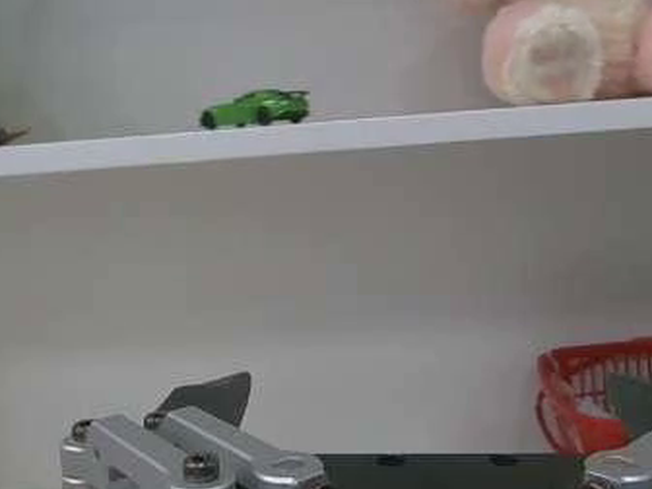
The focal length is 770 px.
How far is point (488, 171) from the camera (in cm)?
71.4
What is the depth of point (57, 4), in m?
0.69
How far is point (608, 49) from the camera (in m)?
0.55
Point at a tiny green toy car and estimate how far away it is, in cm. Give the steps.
Position in the image: (264, 105)
Endpoints: (203, 111), (308, 104)
Size in the image = sqrt((308 - 203)^2 + (111 - 104)^2) = 105 px
Actual size ≈ 7.6 cm
Distance from the camera = focal length * actual size / size in the image = 770 * 7.6 / 105 = 55.7 cm
